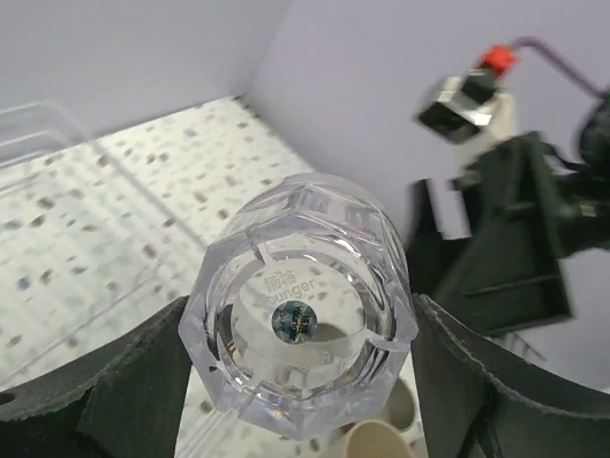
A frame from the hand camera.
### Depth ordering question: point (39,391) in front of point (88,245) relative to the camera? True or false?
true

### Q: distance between point (88,245) and point (491,415)?
approx. 59.0 centimetres

### From where the camera sits, does point (251,451) lie nearer than point (286,391)? True or false?
false

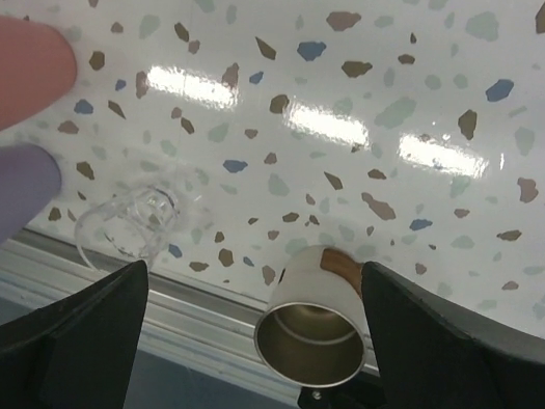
### Depth ordering question: point (456,118) in front of point (506,289) relative to the camera? True or false?
true

### Q: distance between point (51,400) and point (394,184)?
approx. 26.8 centimetres

### From where the camera sits, does point (51,400) lie nearer than point (394,184)? True or false?
true

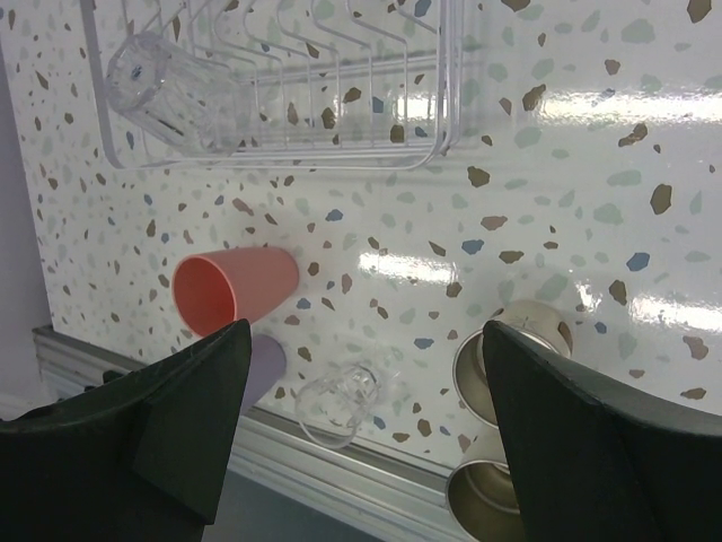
### Depth ordering question: point (687,359) in front of point (65,270) relative to the camera? True or false?
true

### Q: distance between point (632,270) and point (404,278)?
approx. 18.2 centimetres

### From where the camera sits, does point (622,124) lie nearer than point (337,221)? True or false?
true

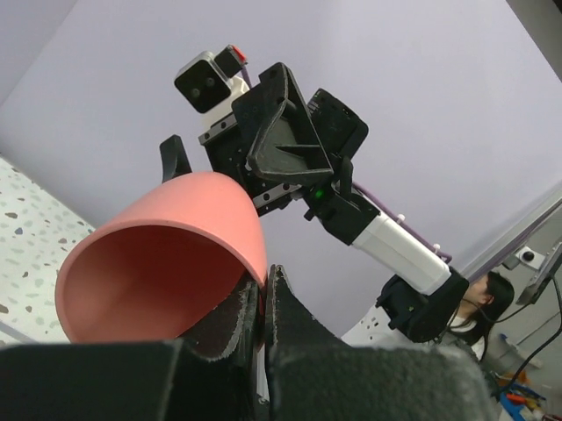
### Depth ordering question: point (480,39) in front of point (55,335) relative to the camera? True or false?
false

### Q: distance between point (360,226) and point (55,335)?
approx. 45.8 centimetres

### From where the camera sits, does point (484,114) lie nearer than point (360,226)? True or false?
false

